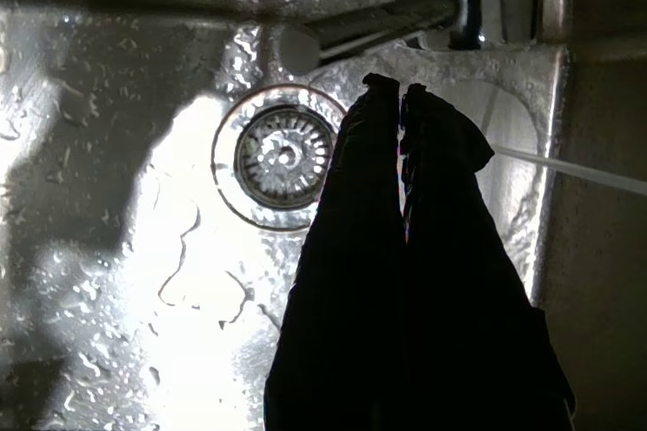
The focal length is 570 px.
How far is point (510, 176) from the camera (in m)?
0.490
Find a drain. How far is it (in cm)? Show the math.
Pixel: (275, 139)
Endpoints: (252, 221), (291, 85)
Apparent size = √((291 − 252)² + (221 − 85)²) = 141 px
Physical size ≈ 10.9 cm
Distance = focal length × physical size / apparent size = 570 × 10.9 / 141 = 44.1 cm
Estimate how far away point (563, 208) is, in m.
0.486
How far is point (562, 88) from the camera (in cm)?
48.1
